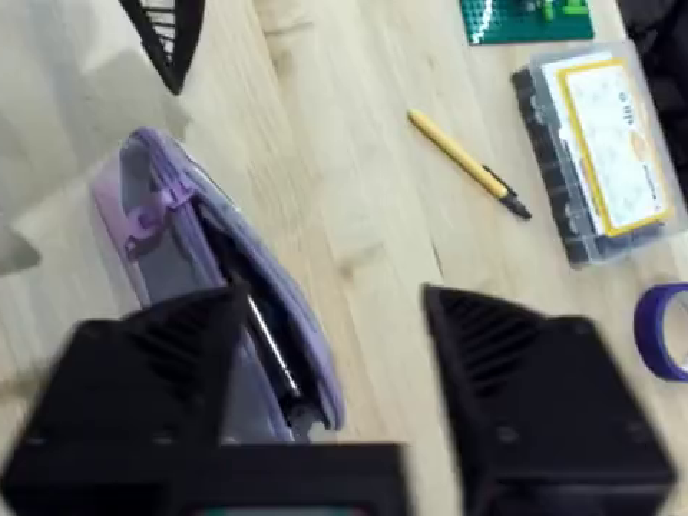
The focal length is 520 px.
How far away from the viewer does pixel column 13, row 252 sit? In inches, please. It's roughly 12.9in from the lens.
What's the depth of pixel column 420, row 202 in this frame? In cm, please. 44.7cm or so.
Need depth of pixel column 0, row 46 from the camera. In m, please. The depth is 0.336m.
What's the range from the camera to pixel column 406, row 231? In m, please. Roughly 0.439m from the viewpoint.
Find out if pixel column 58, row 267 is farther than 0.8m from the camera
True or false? false
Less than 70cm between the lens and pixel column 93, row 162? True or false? true
